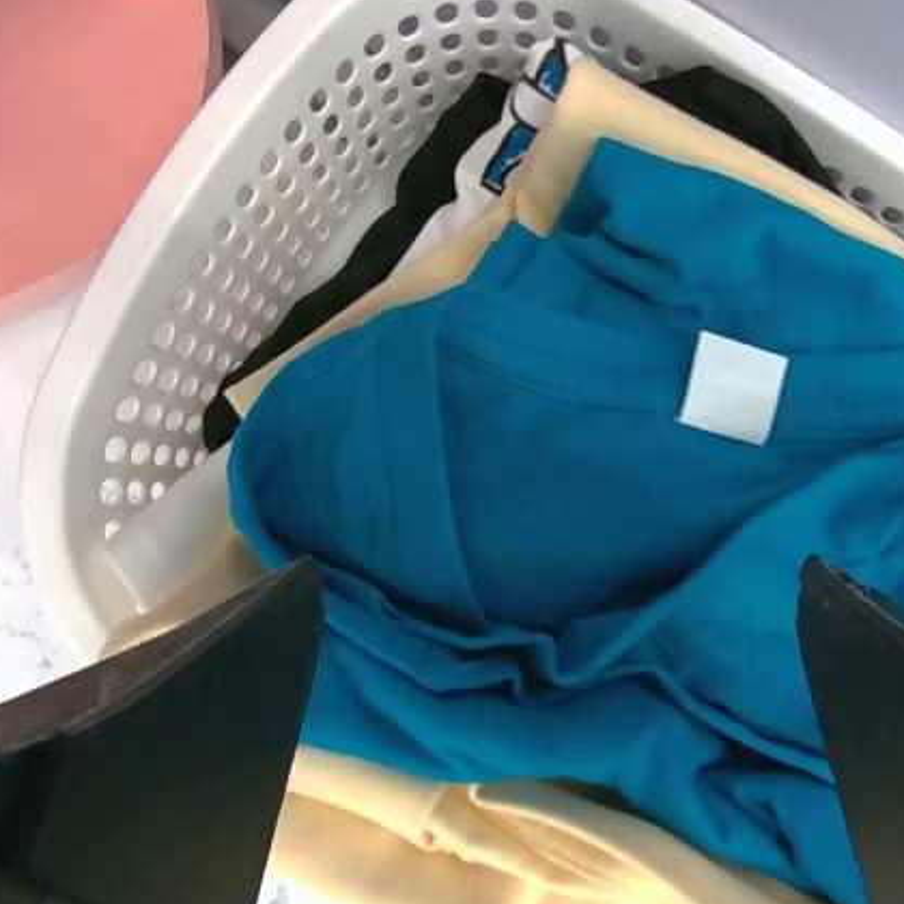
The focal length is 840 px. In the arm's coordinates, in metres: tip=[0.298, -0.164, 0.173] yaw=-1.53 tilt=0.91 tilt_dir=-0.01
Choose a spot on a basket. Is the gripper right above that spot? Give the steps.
Basket: at (205, 313)
Spot straight below the gripper: (540, 561)
Error right in the image ≈ -0.094 m
Error up in the image ≈ 0.070 m
Image right, in the arm's axes = (cos(yaw), sin(yaw)) = (cos(-1.53), sin(-1.53)) = (0.041, -0.999)
Image up, in the arm's axes = (-sin(yaw), cos(yaw)) = (0.999, 0.041)
Move = error right × image right + error up × image up = -0.094 × (0.041, -0.999) + 0.070 × (0.999, 0.041) = (0.066, 0.097) m
Goal = tip + move = (0.298, -0.164) + (0.066, 0.097) = (0.364, -0.067) m
Length of the move = √(0.066² + 0.097²) = 0.117 m
Lined up (within 0.02 m)? 0.117 ≥ 0.02, so no
